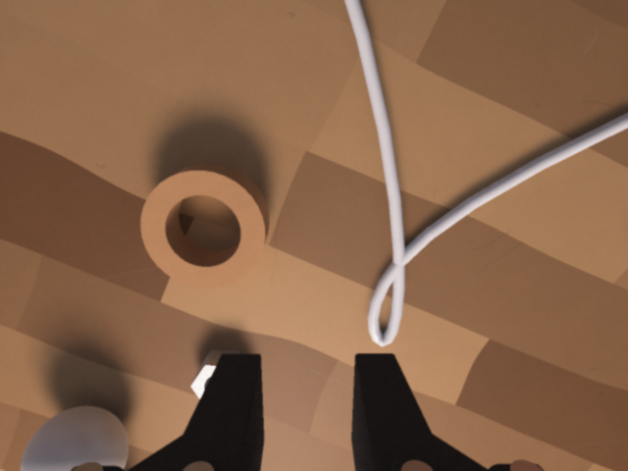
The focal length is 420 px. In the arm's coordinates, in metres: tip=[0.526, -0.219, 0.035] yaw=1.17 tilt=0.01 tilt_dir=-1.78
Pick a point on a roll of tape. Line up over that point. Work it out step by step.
Roll of tape: at (185, 253)
Spot straight below the gripper: (310, 235)
Error right in the picture ≈ -0.056 m
Error up in the picture ≈ -0.004 m
Picture right, in the arm's axes = (cos(yaw), sin(yaw)) = (cos(1.17), sin(1.17)) = (0.390, 0.921)
Picture up, in the arm's axes = (-sin(yaw), cos(yaw)) = (-0.921, 0.390)
Move = error right × picture right + error up × picture up = -0.056 × (0.390, 0.921) + (-0.004) × (-0.921, 0.390) = (-0.018, -0.053) m
Target = tip + move = (0.526, -0.219) + (-0.018, -0.053) = (0.508, -0.272) m
Distance to move = √((-0.018)² + (-0.053)²) = 0.056 m
Lined up already (within 0.02 m)? 0.056 ≥ 0.02, so no
